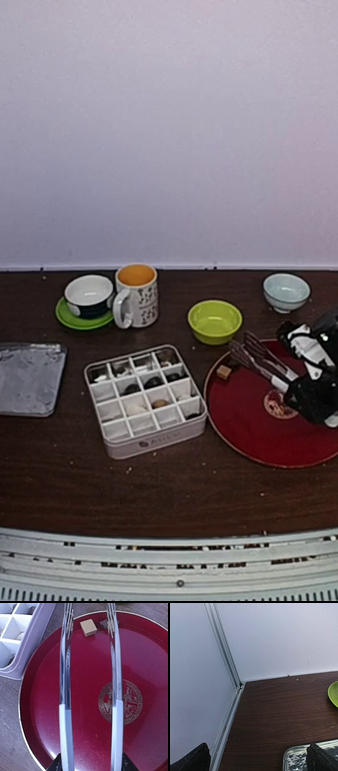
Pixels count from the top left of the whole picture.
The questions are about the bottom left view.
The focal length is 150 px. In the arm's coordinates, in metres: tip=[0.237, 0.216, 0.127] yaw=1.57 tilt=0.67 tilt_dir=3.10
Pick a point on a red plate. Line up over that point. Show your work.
Red plate: at (156, 665)
Going straight down, the gripper lands at: (90, 738)
Gap right in the image ≈ 0.117 m
Gap up in the image ≈ 0.112 m
Image right, in the arm's axes = (cos(yaw), sin(yaw)) = (cos(1.57), sin(1.57)) = (0.001, 1.000)
Image up, in the arm's axes = (-sin(yaw), cos(yaw)) = (-1.000, 0.001)
Move = gap right × image right + gap up × image up = 0.117 × (0.001, 1.000) + 0.112 × (-1.000, 0.001) = (-0.112, 0.117) m
Target = tip + move = (0.237, 0.216) + (-0.112, 0.117) = (0.125, 0.333) m
Length of the move = √((-0.112)² + 0.117²) = 0.162 m
Lined up already (within 0.02 m)? 0.162 ≥ 0.02, so no
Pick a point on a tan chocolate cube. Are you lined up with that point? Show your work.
Tan chocolate cube: at (88, 627)
Going straight down, the gripper lands at: (90, 738)
Gap right in the image ≈ 0.002 m
Gap up in the image ≈ 0.172 m
Image right, in the arm's axes = (cos(yaw), sin(yaw)) = (cos(1.57), sin(1.57)) = (0.001, 1.000)
Image up, in the arm's axes = (-sin(yaw), cos(yaw)) = (-1.000, 0.001)
Move = gap right × image right + gap up × image up = 0.002 × (0.001, 1.000) + 0.172 × (-1.000, 0.001) = (-0.172, 0.002) m
Target = tip + move = (0.237, 0.216) + (-0.172, 0.002) = (0.065, 0.218) m
Length of the move = √((-0.172)² + 0.002²) = 0.172 m
Lined up (within 0.02 m)? 0.172 ≥ 0.02, so no
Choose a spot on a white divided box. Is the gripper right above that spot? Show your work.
White divided box: at (32, 623)
Going straight down, the gripper lands at: (90, 738)
Gap right in the image ≈ -0.081 m
Gap up in the image ≈ 0.162 m
Image right, in the arm's axes = (cos(yaw), sin(yaw)) = (cos(1.57), sin(1.57)) = (0.001, 1.000)
Image up, in the arm's axes = (-sin(yaw), cos(yaw)) = (-1.000, 0.001)
Move = gap right × image right + gap up × image up = -0.081 × (0.001, 1.000) + 0.162 × (-1.000, 0.001) = (-0.162, -0.081) m
Target = tip + move = (0.237, 0.216) + (-0.162, -0.081) = (0.075, 0.135) m
Length of the move = √((-0.162)² + (-0.081)²) = 0.181 m
Lined up (within 0.02 m)? 0.181 ≥ 0.02, so no
